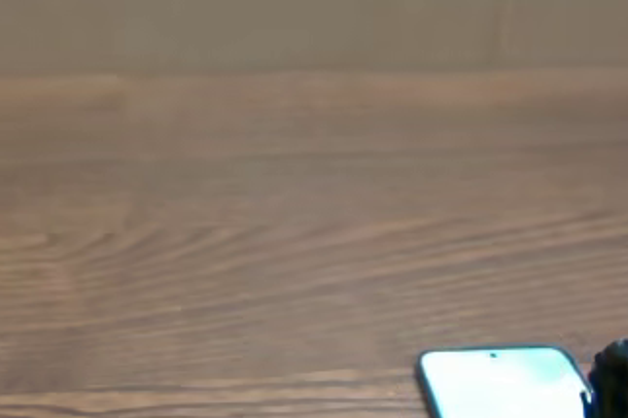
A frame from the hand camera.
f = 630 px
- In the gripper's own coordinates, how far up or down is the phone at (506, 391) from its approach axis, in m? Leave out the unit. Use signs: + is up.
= -0.157
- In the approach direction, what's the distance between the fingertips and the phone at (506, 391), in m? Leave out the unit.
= 0.144
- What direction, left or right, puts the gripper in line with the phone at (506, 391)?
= right
